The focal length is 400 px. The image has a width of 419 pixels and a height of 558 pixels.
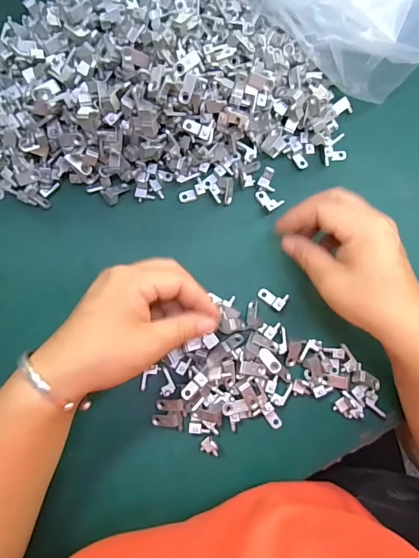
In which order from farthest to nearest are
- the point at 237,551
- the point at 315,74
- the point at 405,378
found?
1. the point at 315,74
2. the point at 405,378
3. the point at 237,551

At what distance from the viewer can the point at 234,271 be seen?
349mm

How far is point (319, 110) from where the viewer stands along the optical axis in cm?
34.7

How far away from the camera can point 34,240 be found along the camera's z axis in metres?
0.343

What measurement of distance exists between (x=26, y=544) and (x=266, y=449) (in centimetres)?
18.4

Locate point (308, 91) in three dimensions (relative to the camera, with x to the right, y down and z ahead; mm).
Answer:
(86, -163, 343)

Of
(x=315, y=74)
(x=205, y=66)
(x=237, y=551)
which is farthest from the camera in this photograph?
(x=315, y=74)

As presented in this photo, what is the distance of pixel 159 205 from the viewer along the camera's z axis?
1.155ft

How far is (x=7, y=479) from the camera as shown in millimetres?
235

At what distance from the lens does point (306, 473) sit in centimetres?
32.1

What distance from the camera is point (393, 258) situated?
0.849ft

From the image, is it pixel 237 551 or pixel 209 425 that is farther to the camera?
pixel 209 425

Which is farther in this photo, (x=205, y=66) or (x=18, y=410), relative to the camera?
(x=205, y=66)

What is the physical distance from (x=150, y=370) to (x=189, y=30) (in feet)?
0.910

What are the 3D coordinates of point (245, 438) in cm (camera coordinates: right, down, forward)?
(3.0, 13.1, 32.4)

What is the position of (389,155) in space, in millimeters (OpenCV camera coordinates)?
(171, -118, 377)

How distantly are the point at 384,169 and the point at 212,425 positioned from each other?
11.03 inches

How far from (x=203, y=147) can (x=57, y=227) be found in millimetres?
145

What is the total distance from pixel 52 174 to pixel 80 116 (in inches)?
2.45

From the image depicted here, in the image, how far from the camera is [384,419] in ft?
1.071

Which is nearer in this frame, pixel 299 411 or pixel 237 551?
pixel 237 551

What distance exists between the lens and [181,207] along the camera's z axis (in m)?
0.354

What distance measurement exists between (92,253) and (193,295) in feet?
0.404
